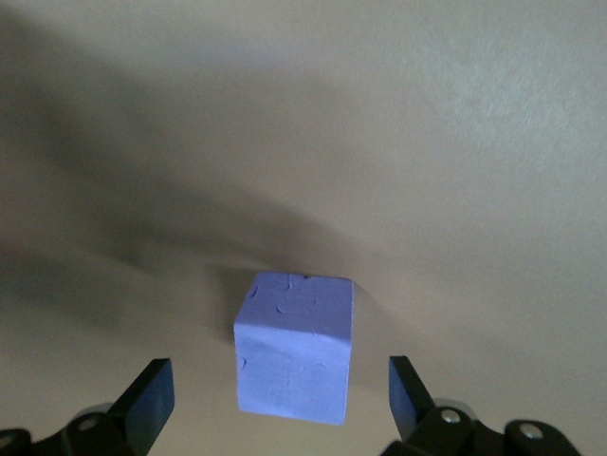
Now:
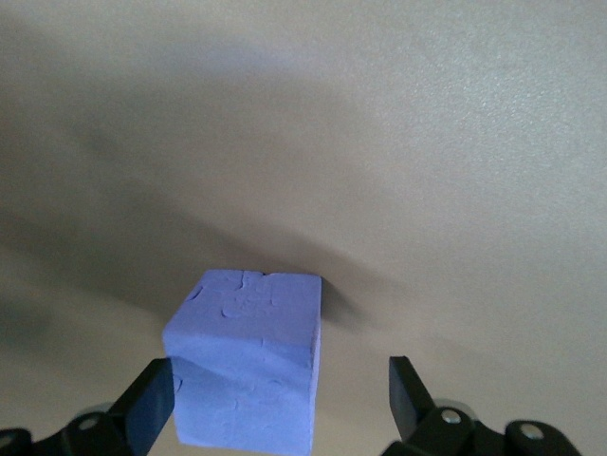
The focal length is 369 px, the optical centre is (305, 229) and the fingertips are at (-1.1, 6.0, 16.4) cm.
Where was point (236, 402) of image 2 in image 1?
[288, 379]
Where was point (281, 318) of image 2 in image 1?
[324, 315]
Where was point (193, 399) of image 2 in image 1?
[254, 376]
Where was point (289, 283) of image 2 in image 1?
[327, 286]
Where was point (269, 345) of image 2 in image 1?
[317, 336]
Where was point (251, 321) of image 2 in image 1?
[302, 317]
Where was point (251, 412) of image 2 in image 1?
[299, 388]
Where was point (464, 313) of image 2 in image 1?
[472, 303]
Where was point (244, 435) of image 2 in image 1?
[292, 406]
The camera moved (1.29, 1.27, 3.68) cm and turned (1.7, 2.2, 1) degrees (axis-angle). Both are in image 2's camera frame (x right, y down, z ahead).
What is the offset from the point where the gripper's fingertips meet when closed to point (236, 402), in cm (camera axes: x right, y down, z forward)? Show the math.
Match in image 1: (288, 379)
Lens distortion: small
Corrected for the turn = (288, 379) rotated by (-1.7, -2.2, -1) degrees = (276, 393)
Shift in x = 276 - 236 = 40 px
Pixels from centre = 276 - 305 = -29 px
Depth = (focal length · move right - pixels from centre · move ahead) / shift = (369 · 1.29 - (-29) · 3.68) / 40 = (476.01 - (-106.72)) / 40 = 582.73 / 40 = 14.6 cm
Right of the camera = (x - centre x) · depth / focal length = (236 - 305) · 14.6 / 369 = -2.7 cm
Down from the camera = (y - centre y) · depth / focal length = (402 - 229) · 14.6 / 369 = 6.8 cm
From the fingertips = (right, down, depth) - fingertips = (-2.7, 6.8, 14.6) - (-1.1, 6.0, 16.4) = (-1.6, 0.8, -1.8) cm
Would closing now pinch that exact spot? yes
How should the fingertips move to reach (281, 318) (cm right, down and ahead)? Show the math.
Match in image 1: (324, 315)
Lens distortion: small
Corrected for the turn = (324, 315) rotated by (-1.7, -2.2, -1) degrees = (312, 326)
Shift in x = 312 - 281 = 31 px
Pixels from centre = 312 - 305 = 7 px
Depth = (focal length · move right - pixels from centre · move ahead) / shift = (369 · 1.29 - 7 · 3.68) / 31 = (476.01 - 25.76) / 31 = 450.25 / 31 = 14.5 cm
Right of the camera = (x - centre x) · depth / focal length = (281 - 305) · 14.5 / 369 = -0.9 cm
Down from the camera = (y - centre y) · depth / focal length = (318 - 229) · 14.5 / 369 = 3.5 cm
From the fingertips = (right, down, depth) - fingertips = (-0.9, 3.5, 14.5) - (-1.1, 6.0, 16.4) = (0.2, -2.5, -1.9) cm
Would closing now pinch that exact spot? no
